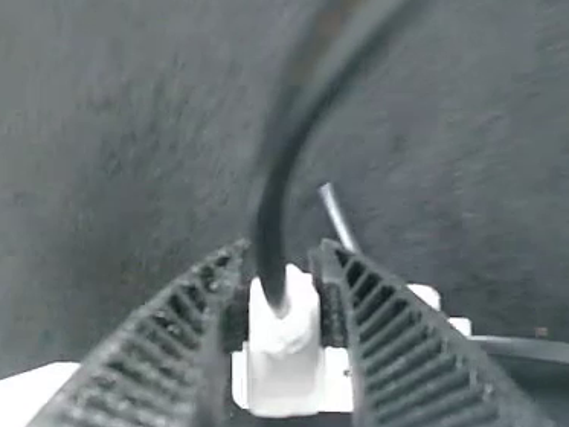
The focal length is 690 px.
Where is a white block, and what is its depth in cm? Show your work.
Position in the image: (290, 386)
Edge pixels: (247, 341), (319, 341)
Size in pixels = 319 - 247 = 72 px
Physical size ~ 1.2 cm
Depth = focal length * physical size / size in pixels = 690 * 1.2 / 72 = 11.5 cm
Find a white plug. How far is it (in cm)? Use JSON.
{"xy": [281, 328], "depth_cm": 11.9}
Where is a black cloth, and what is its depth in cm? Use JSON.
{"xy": [37, 46], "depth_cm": 22.1}
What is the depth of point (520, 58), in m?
0.196
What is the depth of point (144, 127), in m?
0.209
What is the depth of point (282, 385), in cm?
12.4
